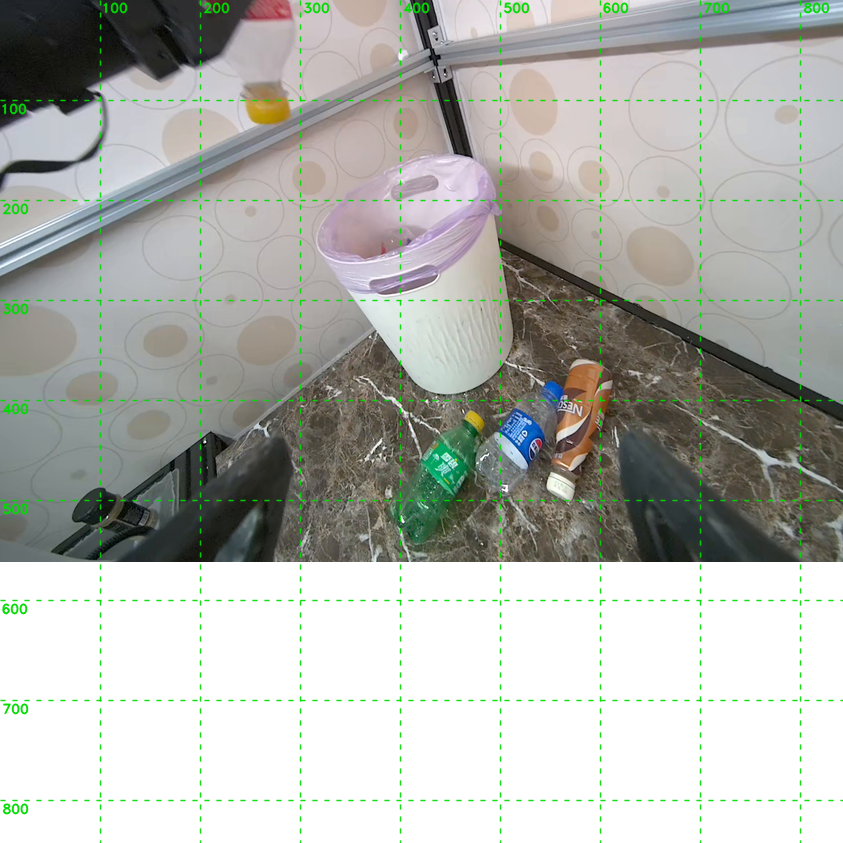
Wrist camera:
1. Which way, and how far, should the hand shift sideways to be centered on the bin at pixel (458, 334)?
Estimate: 1.0 cm to the right.
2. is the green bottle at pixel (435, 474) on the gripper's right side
no
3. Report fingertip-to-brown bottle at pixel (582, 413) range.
The fingertips are 41.1 cm from the brown bottle at pixel (582, 413).
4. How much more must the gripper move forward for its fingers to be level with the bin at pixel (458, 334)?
Roughly 33.1 cm.
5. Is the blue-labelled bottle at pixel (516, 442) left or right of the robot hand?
Pretty sure it's right.
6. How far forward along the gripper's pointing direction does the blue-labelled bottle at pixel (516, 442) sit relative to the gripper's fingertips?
Around 22.9 cm to go.
